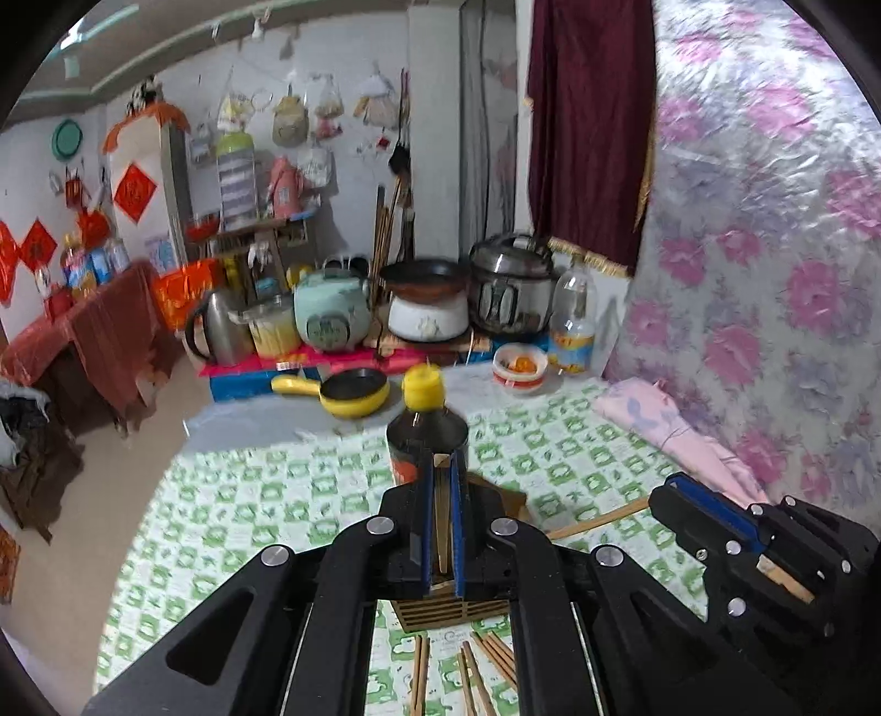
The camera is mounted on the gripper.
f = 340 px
To get the pink cloth @ (x=637, y=406) out of the picture by the longest sideways route, do I slide it right or left? left
Turn the image upside down: which of the yellow cap @ (x=423, y=384) or the rice cooker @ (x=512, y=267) would now appear lower? the rice cooker
